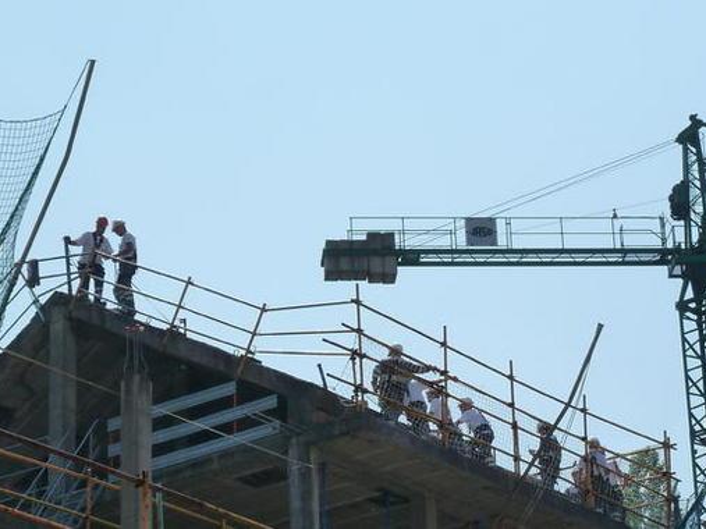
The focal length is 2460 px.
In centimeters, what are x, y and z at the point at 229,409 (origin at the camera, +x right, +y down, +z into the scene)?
(-167, 196, 3321)

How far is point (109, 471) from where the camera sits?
2243cm

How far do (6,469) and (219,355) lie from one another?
3480 millimetres

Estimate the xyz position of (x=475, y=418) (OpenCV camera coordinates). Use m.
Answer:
(1.81, 2.27, 36.32)

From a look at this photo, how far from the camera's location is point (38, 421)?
34458 mm

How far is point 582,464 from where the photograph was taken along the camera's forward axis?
38.1 meters

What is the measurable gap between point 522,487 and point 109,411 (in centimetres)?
623

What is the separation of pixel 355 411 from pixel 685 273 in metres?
40.5

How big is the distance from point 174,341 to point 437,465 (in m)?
4.20

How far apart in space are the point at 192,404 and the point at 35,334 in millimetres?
2313

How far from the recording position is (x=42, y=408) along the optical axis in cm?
3430

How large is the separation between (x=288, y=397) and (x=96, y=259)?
3191 millimetres

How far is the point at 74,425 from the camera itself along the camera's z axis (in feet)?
108

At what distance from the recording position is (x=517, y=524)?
119 ft

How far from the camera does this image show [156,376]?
33462mm

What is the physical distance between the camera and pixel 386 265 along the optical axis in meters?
73.3

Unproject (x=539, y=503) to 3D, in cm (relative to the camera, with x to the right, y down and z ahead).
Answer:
(274, 351, 3619)

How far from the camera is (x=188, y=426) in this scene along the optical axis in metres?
33.6
